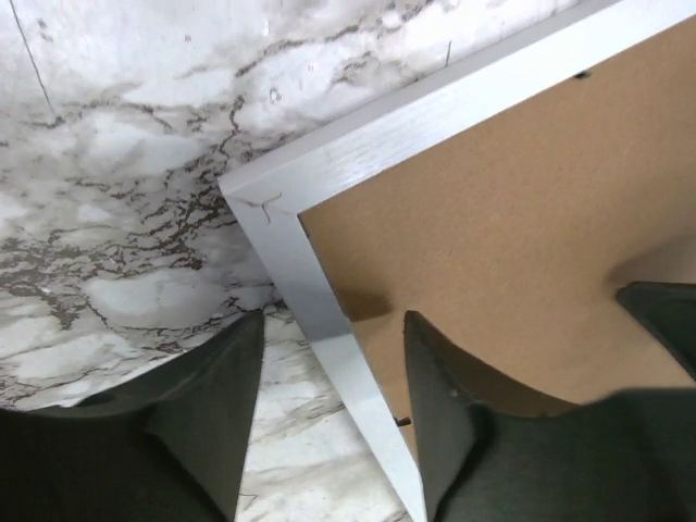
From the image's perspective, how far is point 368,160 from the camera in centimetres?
12.1

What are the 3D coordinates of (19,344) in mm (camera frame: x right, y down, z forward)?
(-100, 23, 127)

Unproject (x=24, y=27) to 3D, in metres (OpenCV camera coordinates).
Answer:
(-0.073, -0.053, 0.094)

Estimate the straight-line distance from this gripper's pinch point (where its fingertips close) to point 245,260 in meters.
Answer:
0.036

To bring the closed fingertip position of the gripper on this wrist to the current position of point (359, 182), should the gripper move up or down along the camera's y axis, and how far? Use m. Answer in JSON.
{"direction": "up", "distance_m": 0.043}

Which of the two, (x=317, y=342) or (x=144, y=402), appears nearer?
(x=144, y=402)

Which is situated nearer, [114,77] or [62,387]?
[114,77]

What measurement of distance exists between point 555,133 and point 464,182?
37mm

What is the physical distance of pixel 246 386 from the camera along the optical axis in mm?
123

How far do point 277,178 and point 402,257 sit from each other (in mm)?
54

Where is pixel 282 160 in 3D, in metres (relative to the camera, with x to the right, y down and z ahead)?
(-0.019, -0.029, 0.116)

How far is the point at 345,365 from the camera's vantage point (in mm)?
158

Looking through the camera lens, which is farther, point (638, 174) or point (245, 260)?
point (638, 174)

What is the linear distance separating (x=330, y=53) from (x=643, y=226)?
15.7 cm

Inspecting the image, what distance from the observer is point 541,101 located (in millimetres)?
138

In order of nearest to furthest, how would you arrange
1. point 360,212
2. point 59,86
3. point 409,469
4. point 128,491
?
point 128,491 → point 59,86 → point 360,212 → point 409,469

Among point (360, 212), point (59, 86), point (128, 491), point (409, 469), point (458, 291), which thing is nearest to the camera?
point (128, 491)

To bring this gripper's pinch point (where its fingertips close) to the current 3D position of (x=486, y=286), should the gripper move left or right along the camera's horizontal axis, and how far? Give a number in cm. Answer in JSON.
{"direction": "right", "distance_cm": 6.1}

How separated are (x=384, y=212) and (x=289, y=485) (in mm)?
145

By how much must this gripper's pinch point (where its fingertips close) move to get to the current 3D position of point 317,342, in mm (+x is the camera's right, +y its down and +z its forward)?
(-5, 7, -2)

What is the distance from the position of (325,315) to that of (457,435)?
75 mm

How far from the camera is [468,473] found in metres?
0.068

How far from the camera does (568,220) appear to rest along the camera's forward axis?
16.8cm

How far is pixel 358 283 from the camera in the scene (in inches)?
5.78

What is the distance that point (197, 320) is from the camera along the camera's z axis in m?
0.144

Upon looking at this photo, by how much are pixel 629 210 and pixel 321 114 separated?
0.138 metres

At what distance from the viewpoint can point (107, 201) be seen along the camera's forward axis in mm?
116
